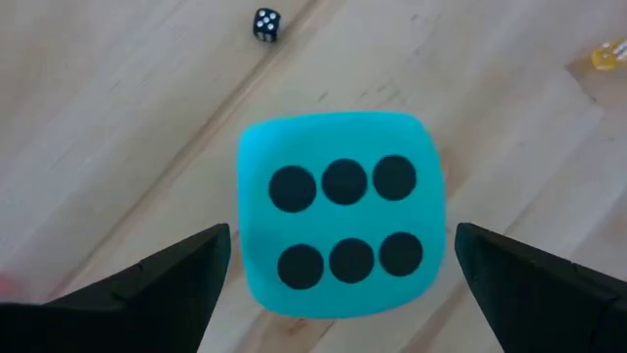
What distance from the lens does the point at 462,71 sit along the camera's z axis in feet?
0.65

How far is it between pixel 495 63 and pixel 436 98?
45 millimetres

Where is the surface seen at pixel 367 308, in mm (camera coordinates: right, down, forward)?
(20, 49, 120)

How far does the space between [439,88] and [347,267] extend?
0.451 ft

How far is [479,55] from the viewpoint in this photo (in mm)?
199

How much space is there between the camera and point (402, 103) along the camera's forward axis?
197 millimetres

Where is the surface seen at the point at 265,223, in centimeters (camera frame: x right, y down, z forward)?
(-1.8, 1.6, 11.5)

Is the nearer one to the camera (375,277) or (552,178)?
(375,277)

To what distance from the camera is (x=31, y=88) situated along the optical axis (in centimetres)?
17.9

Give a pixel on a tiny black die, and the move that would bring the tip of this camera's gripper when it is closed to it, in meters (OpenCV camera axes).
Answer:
(265, 23), offset (-0.038, -0.105, 0.064)

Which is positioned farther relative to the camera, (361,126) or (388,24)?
(388,24)

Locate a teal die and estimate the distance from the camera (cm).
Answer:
[339, 227], 11.6 cm

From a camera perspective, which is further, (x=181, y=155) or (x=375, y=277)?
(x=181, y=155)

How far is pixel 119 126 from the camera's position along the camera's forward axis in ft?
0.60

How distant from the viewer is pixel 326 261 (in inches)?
4.60

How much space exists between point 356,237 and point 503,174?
140 mm

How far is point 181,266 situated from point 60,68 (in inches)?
6.91

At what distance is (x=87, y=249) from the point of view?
186mm

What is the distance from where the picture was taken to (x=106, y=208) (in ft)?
0.61
